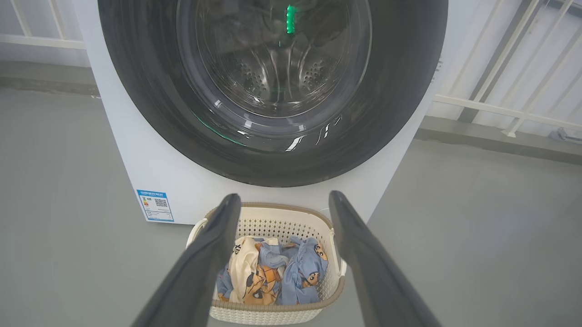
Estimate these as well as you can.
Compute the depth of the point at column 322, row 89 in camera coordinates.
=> 16.0 inches
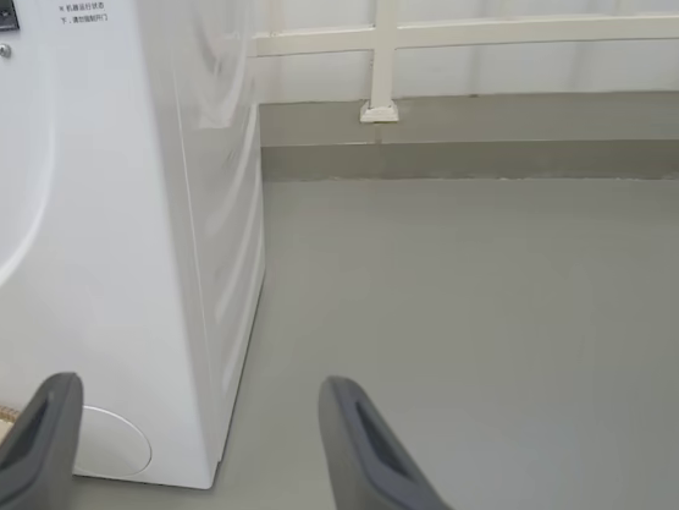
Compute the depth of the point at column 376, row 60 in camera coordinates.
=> 45.7 inches
